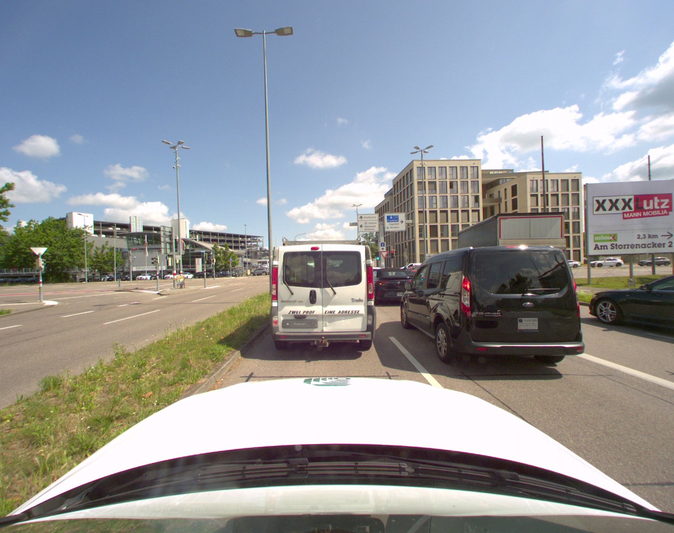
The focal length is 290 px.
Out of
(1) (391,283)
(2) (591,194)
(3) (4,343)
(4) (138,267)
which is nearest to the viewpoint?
(3) (4,343)

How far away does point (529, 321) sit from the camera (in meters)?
4.17

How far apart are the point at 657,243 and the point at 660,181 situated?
3.62 metres

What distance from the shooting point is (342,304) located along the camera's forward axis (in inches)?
196

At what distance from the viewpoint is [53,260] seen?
49.2 m

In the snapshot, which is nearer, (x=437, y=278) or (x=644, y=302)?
(x=437, y=278)

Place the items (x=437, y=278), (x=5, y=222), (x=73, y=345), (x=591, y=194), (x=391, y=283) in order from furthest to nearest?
(x=5, y=222) > (x=591, y=194) > (x=391, y=283) > (x=73, y=345) > (x=437, y=278)

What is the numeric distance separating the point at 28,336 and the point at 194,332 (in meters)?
5.52

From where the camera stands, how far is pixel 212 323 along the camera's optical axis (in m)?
7.00

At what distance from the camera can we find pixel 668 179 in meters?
18.0

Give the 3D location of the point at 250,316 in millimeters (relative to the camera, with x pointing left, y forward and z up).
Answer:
(2328, 7563, -1296)

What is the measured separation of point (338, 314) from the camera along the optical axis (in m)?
4.96

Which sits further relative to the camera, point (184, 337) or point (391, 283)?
point (391, 283)

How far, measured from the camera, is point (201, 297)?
17035mm

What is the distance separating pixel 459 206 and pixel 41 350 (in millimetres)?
77214

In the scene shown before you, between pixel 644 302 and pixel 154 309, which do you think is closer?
pixel 644 302

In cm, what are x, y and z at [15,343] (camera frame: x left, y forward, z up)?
(769, 653, -182)

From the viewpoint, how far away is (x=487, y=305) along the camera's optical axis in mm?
4135

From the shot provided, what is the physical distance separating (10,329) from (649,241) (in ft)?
99.8

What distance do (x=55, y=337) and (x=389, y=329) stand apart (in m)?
8.47

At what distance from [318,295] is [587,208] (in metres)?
20.5

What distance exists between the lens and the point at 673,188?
17971 mm

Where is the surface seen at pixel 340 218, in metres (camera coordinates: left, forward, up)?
(-0.26, 28.68, 4.72)
